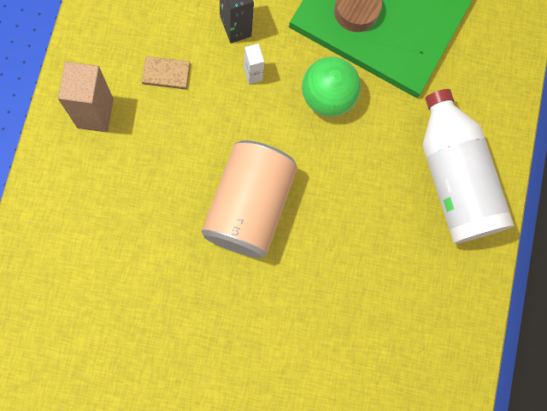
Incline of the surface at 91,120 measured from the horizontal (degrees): 90
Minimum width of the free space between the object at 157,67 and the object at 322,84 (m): 0.133
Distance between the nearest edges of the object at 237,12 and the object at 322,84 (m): 0.082
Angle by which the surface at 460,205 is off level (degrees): 46
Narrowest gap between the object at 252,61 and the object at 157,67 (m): 0.063
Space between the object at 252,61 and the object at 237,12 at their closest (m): 0.033
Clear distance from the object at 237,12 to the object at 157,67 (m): 0.054
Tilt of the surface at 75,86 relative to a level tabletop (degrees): 0
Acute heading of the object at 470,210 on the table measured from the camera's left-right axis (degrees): 75
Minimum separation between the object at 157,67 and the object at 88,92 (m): 0.037
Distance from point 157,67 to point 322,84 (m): 0.196
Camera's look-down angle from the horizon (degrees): 78
